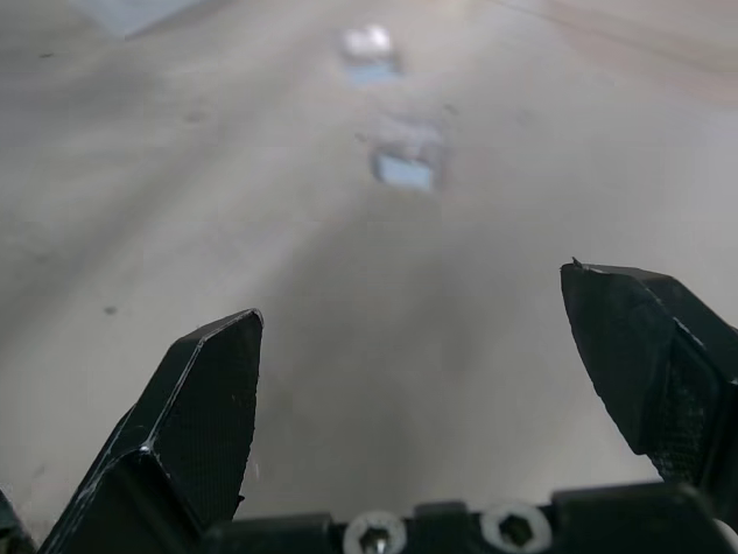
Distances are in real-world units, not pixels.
Query: I'd like to know the distance between pixel [447, 126] and pixel [110, 443].
Result: About 230 mm
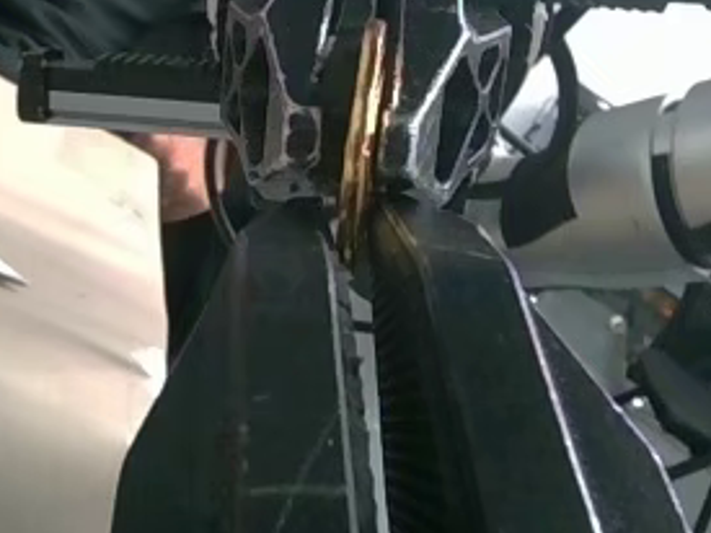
Query: I'd like to know the distance between pixel [293, 296] and pixel [34, 16].
Result: About 990 mm
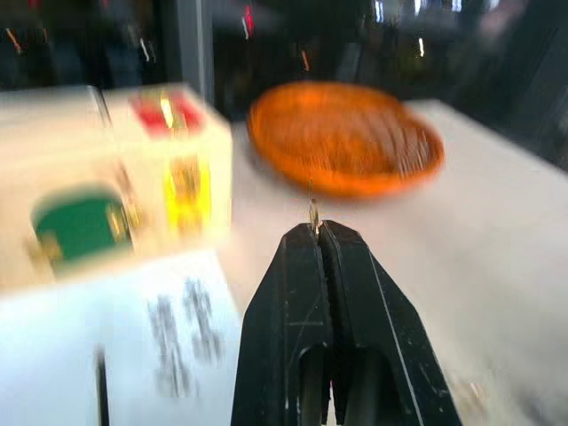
Query: I'd like to know the distance between pixel [450, 371] and pixel [230, 214].
Result: About 271 mm
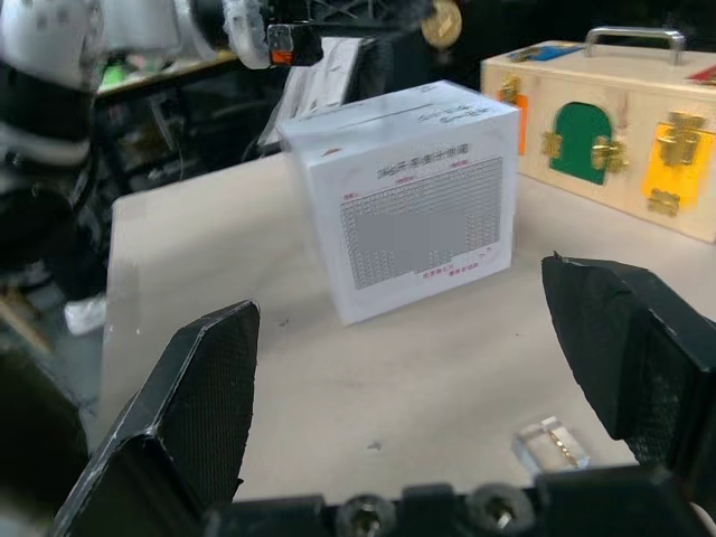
Query: I'd like to know the distance between pixel [55, 222] and pixel [351, 383].
Result: About 247 mm
